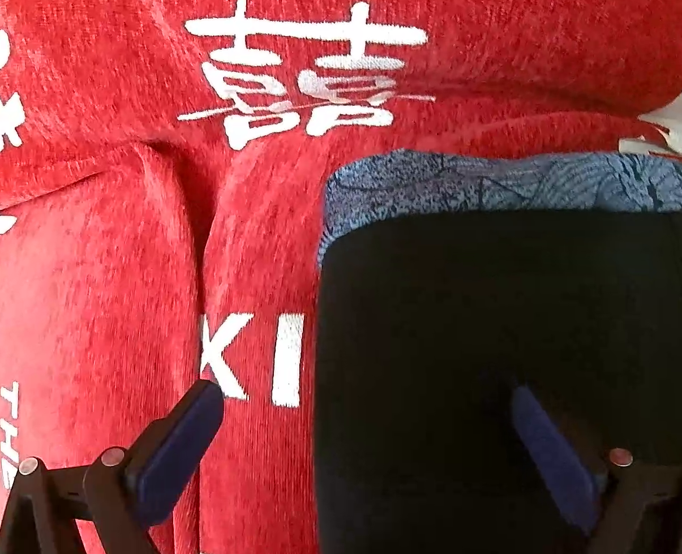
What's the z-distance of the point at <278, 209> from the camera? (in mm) 226
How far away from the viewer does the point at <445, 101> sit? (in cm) 22.0
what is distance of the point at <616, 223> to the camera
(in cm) 10.7
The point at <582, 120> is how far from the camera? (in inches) 7.1
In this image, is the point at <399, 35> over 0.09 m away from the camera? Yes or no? yes
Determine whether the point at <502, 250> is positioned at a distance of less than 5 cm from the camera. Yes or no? no
